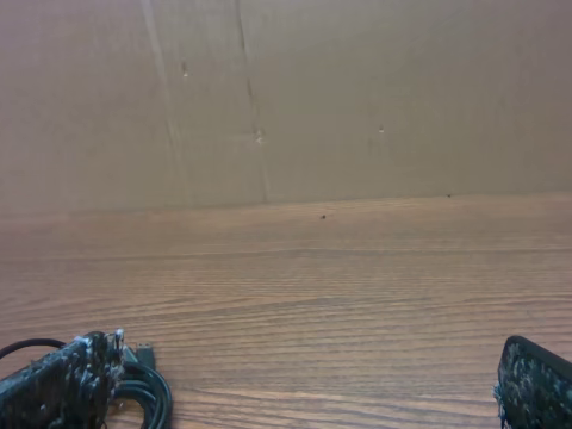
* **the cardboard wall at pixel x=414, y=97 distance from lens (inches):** 21
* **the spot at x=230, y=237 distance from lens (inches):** 22
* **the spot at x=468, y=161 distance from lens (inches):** 22
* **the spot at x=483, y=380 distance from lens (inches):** 11
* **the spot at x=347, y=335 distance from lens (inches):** 14
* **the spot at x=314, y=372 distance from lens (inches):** 13
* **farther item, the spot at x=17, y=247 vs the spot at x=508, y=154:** spot at x=17, y=247
